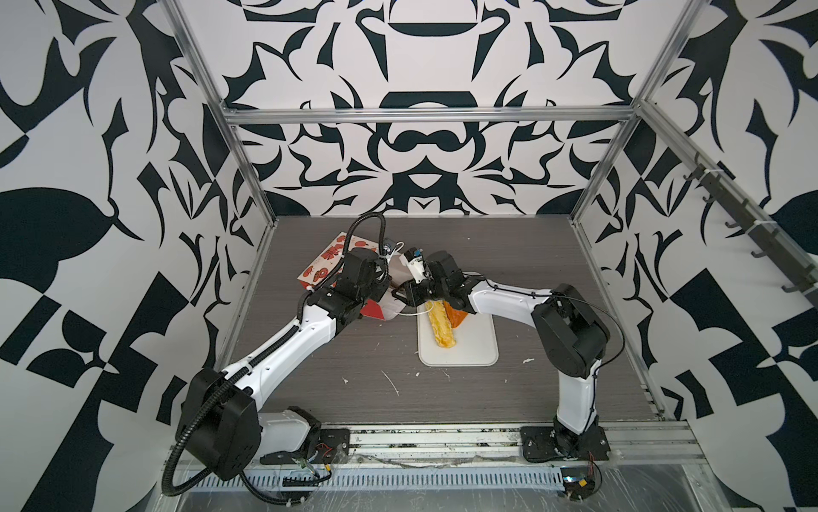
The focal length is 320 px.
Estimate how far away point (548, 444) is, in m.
0.747
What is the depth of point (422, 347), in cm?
90.4
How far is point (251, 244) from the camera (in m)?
1.156
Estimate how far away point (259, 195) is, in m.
1.164
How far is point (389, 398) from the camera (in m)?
0.827
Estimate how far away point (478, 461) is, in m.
0.735
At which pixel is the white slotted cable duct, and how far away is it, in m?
(261, 480), 0.713 m
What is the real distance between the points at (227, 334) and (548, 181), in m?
1.187
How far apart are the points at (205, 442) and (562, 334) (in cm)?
52.5
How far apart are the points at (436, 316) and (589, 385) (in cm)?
43.9
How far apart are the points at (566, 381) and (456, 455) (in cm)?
33.7
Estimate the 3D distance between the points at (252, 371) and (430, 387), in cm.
52.0
